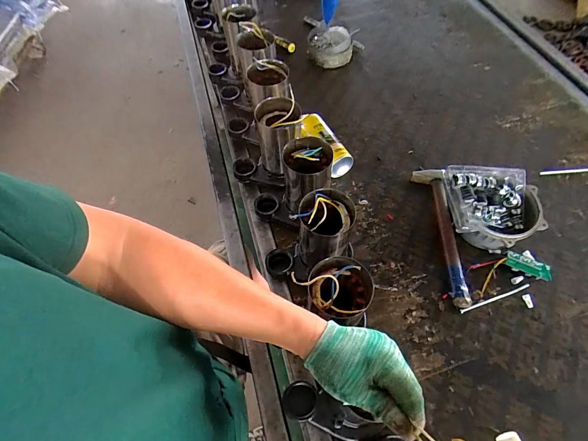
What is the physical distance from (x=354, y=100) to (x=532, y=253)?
0.575 meters

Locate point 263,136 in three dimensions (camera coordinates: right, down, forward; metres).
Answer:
(-0.061, -0.170, 0.662)

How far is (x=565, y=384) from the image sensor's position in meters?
0.506

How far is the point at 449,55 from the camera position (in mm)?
1047

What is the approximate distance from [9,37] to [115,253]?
7.538ft

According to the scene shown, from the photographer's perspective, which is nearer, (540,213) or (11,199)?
(11,199)

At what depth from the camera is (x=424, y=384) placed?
1.717ft

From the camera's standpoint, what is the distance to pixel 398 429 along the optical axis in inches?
12.09

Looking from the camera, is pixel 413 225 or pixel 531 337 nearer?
pixel 531 337

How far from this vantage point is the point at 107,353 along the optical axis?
0.812ft

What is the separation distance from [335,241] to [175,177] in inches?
57.39

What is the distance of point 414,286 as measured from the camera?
2.015 feet

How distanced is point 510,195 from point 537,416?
0.386m

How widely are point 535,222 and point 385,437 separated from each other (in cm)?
47.3

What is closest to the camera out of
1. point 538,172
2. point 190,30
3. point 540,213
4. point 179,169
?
point 540,213

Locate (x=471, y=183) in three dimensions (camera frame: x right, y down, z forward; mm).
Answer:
(348, -73, 621)

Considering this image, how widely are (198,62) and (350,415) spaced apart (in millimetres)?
983

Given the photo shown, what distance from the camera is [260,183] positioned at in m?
0.752

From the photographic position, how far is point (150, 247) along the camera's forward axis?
333 millimetres

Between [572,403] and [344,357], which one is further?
[572,403]

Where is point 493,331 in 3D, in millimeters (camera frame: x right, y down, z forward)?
(362, 202, 563)

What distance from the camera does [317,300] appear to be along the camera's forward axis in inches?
17.89

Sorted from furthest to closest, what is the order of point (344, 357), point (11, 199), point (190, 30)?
point (190, 30), point (344, 357), point (11, 199)
